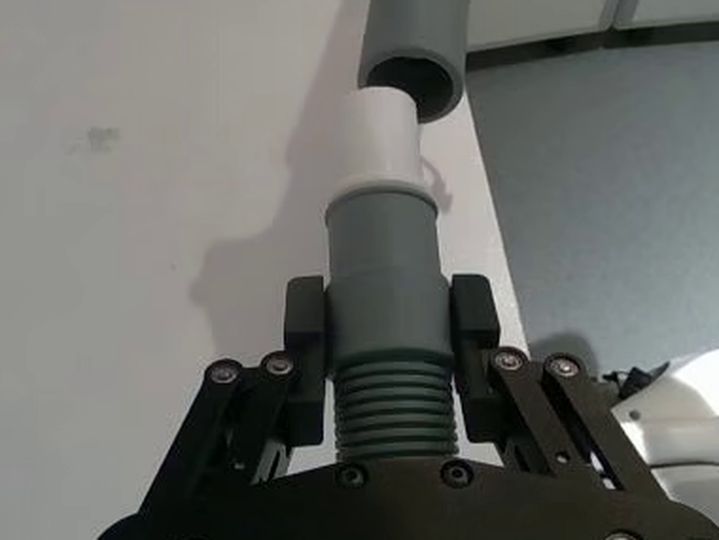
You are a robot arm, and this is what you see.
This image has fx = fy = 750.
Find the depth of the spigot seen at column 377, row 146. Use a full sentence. In this image, the depth of the spigot seen at column 377, row 146 is roughly 0.194 m.
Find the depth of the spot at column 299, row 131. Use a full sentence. In this image, the depth of the spot at column 299, row 131 is roughly 0.391 m.
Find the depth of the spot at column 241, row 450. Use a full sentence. In this image, the depth of the spot at column 241, row 450 is roughly 0.154 m.
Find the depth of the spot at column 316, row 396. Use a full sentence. In this image, the depth of the spot at column 316, row 396 is roughly 0.170 m.
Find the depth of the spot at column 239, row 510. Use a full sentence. In this image, the depth of the spot at column 239, row 510 is roughly 0.133 m.
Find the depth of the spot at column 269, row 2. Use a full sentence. In this image, the depth of the spot at column 269, row 2 is roughly 0.433 m.
